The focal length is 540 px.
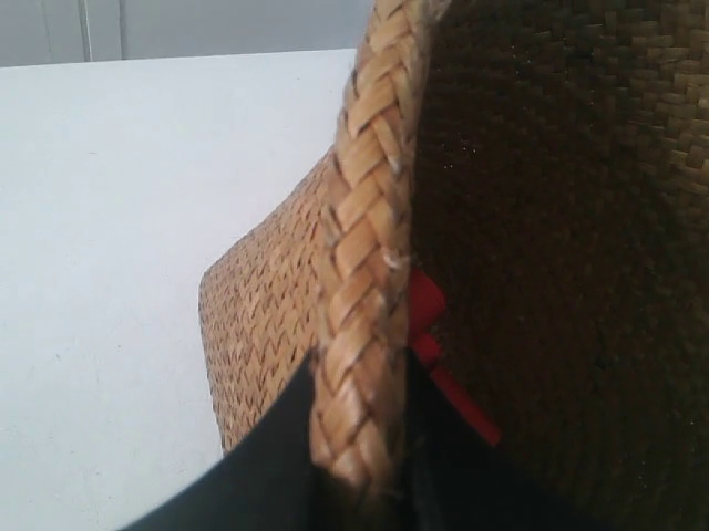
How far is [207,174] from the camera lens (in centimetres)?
55.0

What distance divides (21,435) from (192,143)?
324 mm

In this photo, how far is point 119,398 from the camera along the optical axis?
37.8 centimetres

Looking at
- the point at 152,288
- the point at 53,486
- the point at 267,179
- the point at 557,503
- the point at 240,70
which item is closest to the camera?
the point at 557,503

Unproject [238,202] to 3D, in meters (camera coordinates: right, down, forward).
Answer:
(-0.111, -0.037, 0.534)

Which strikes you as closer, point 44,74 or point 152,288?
point 152,288

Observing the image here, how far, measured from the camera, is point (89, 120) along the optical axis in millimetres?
562

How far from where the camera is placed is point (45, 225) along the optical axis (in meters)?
0.460

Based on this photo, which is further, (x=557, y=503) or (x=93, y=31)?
(x=93, y=31)

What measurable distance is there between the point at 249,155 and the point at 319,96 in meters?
0.161

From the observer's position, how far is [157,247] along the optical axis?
473 mm

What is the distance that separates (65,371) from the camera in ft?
1.254

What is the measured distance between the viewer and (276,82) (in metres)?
0.695

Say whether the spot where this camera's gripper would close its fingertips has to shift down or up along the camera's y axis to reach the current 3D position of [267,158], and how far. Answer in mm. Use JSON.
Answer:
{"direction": "up", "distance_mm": 121}

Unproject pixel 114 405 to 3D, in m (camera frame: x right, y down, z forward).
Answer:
(-0.162, 0.112, 0.375)

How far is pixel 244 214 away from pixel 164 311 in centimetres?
13.1

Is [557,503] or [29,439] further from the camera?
[29,439]

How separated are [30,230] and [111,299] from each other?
3.83 inches

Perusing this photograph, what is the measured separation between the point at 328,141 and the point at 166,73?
20.9 cm

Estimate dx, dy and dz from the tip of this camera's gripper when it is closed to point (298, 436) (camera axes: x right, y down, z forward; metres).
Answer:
(-0.010, -0.003, -0.039)

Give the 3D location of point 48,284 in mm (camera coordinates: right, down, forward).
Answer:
(-234, 34, 423)

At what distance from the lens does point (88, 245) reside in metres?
0.457

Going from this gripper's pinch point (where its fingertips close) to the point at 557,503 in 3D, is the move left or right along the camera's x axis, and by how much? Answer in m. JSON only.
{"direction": "right", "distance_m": 0.022}

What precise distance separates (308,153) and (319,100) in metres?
0.113

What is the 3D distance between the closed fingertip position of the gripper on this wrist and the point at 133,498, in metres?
0.289

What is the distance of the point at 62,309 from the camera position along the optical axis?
0.413 meters

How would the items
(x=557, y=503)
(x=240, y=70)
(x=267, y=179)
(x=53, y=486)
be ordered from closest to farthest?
(x=557, y=503) < (x=53, y=486) < (x=267, y=179) < (x=240, y=70)
